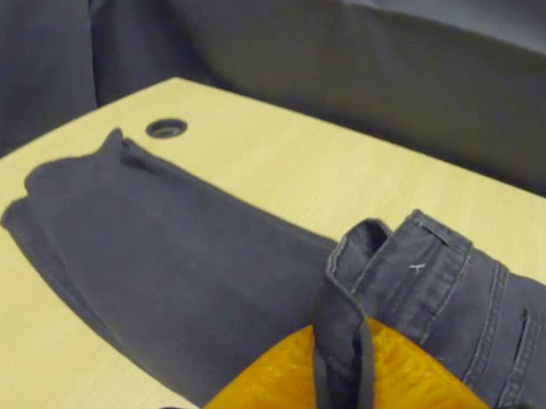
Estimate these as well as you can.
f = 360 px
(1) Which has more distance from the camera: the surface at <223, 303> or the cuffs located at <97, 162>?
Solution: the cuffs located at <97, 162>
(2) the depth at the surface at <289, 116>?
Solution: about 20.3 inches
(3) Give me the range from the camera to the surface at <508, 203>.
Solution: about 14.6 inches
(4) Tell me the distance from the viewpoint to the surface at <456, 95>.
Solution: about 15.0 inches
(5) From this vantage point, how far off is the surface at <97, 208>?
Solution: about 11.0 inches
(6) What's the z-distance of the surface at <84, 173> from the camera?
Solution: about 12.5 inches
